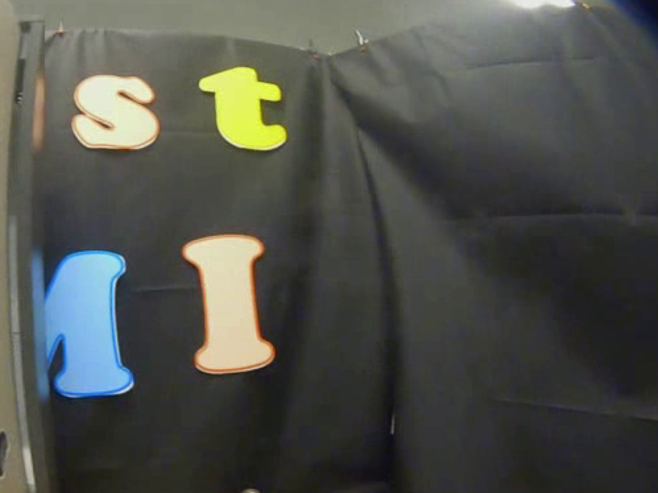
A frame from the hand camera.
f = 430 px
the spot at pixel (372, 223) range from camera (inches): 35.8
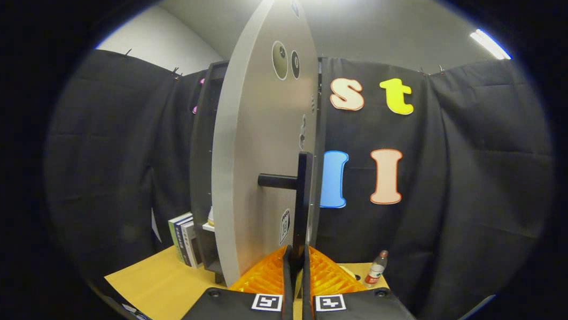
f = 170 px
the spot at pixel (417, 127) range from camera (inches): 24.1
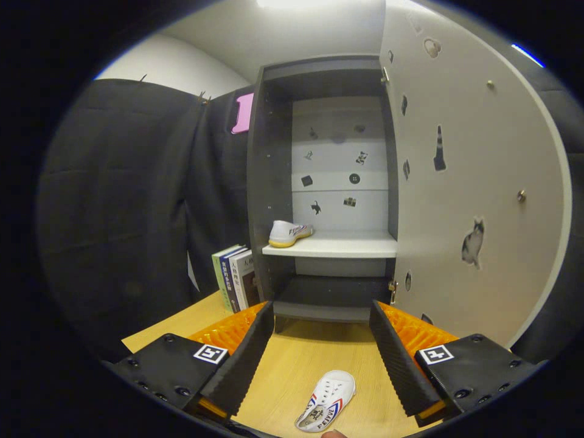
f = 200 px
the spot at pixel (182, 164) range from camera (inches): 39.7
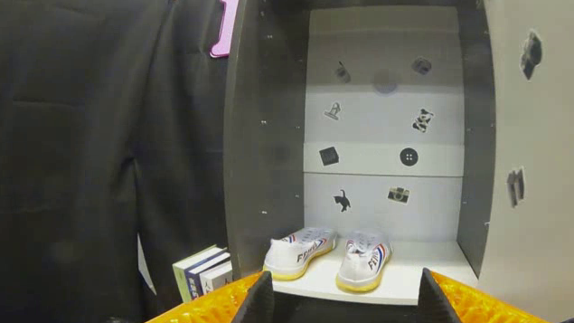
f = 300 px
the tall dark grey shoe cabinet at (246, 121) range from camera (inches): 16.3
